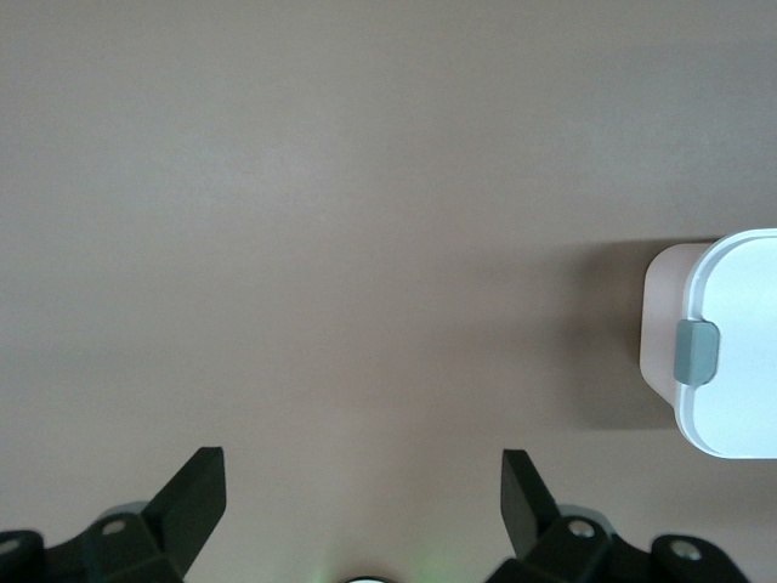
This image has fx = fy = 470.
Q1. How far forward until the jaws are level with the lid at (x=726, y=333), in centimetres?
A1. 29.4

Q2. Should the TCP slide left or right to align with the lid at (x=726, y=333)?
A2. right

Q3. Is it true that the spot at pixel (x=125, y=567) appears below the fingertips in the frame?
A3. yes

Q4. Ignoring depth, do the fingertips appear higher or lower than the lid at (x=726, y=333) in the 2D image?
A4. lower

